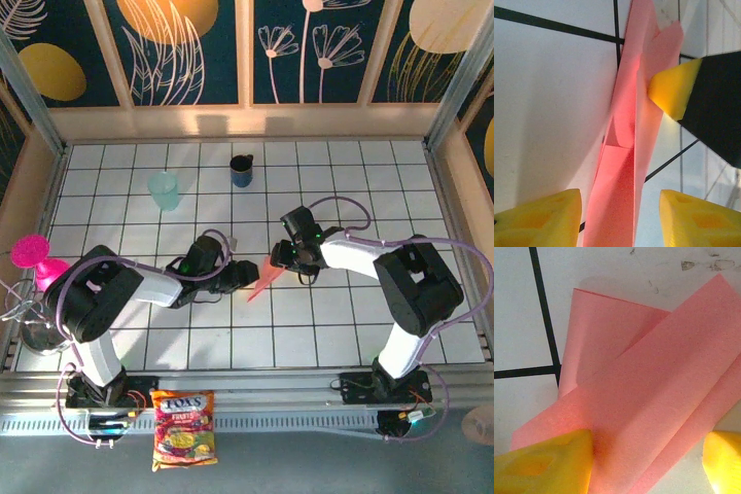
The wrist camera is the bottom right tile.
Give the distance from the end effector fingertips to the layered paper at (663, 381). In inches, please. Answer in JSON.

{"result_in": 1.2}

